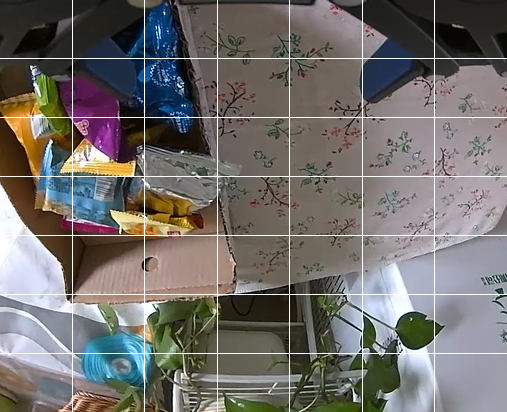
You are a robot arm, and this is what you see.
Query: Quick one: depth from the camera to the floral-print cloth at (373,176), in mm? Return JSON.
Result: {"answer_mm": 351}
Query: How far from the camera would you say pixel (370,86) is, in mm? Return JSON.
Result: {"answer_mm": 121}
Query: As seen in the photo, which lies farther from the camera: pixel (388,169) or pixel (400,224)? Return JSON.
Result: {"answer": "pixel (400,224)"}
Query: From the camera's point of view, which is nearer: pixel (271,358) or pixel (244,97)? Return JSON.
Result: {"answer": "pixel (244,97)"}
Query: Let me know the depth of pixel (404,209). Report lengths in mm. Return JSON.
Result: {"answer_mm": 393}
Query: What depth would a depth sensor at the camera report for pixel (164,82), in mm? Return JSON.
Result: {"answer_mm": 197}
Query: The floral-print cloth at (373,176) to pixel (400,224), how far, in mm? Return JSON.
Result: {"answer_mm": 102}
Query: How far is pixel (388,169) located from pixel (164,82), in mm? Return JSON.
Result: {"answer_mm": 249}
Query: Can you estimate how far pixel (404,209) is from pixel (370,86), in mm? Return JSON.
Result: {"answer_mm": 308}
